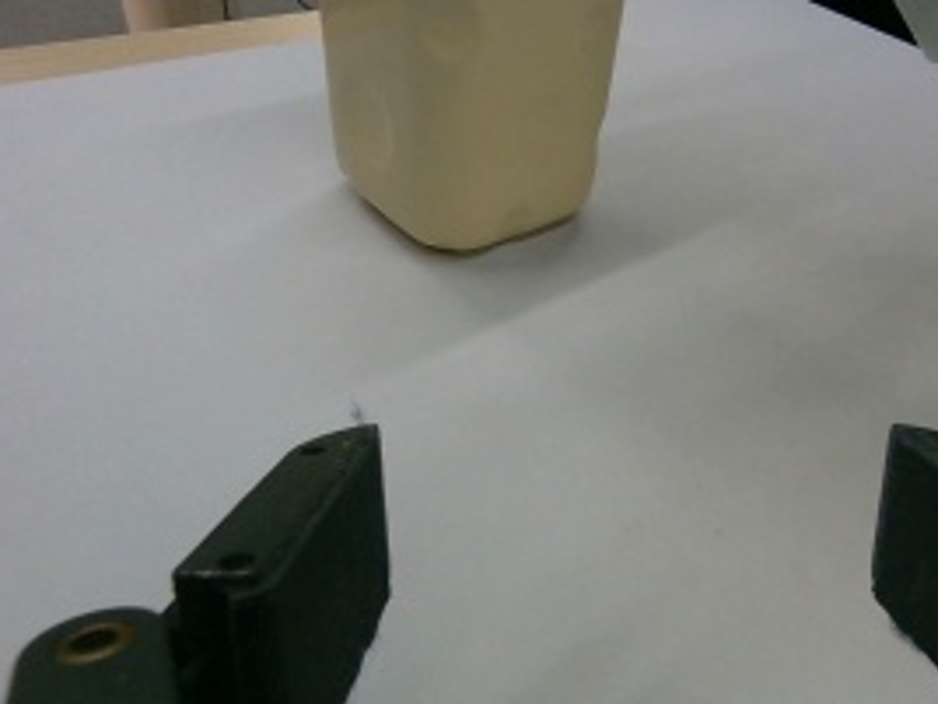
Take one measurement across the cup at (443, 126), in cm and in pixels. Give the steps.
Physical span ≈ 9.7 cm
Endpoints: (334, 126), (600, 126)
Span in pixels = 600 − 334 = 266 px
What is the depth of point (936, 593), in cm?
8.9
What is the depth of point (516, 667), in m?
0.17
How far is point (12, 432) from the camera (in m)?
0.20
